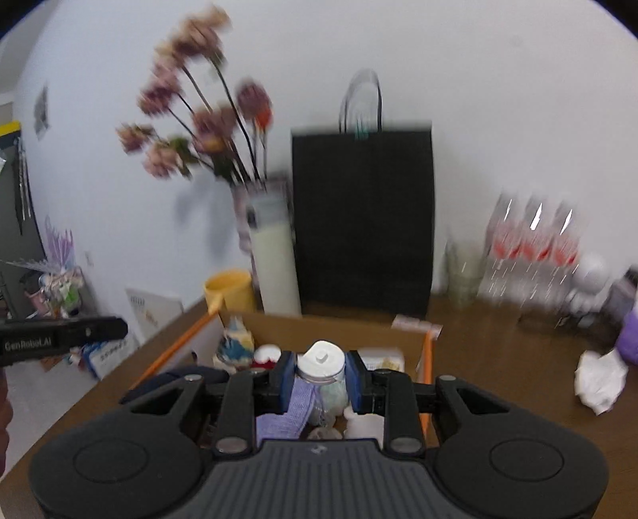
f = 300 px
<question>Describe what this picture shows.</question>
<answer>A black gripper faces an open box of small items on a brown wooden surface, with a vase of flowers, a yellow mug, a black paper bag and clear plastic bottles near a white wall.</answer>
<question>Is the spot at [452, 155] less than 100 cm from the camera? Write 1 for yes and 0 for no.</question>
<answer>1</answer>
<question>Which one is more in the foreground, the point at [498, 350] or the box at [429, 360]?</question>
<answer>The box.</answer>
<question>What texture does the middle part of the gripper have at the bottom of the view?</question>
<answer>It is covered in narrow parallel ridges.</answer>
